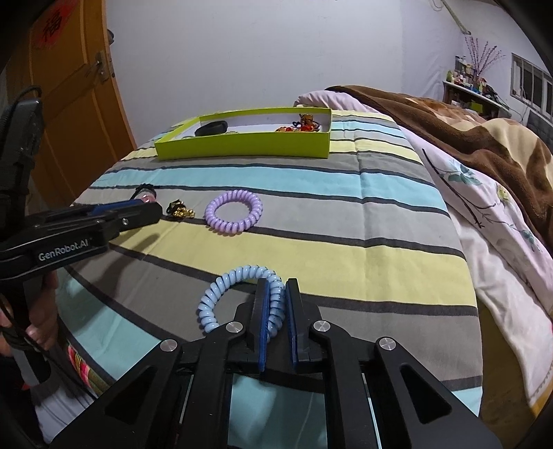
1. What's the depth of the spot at column 279, row 354 in this frame?
9.9 centimeters
2. How far back from the lens is the spot at column 252, row 155?
26.9 centimeters
3. Estimate the distance between the camera and the spot at column 392, row 69.
114.2 centimeters
4. Which has the lower depth value, the spot at column 298, row 222 or the spot at column 382, row 70?
the spot at column 298, row 222
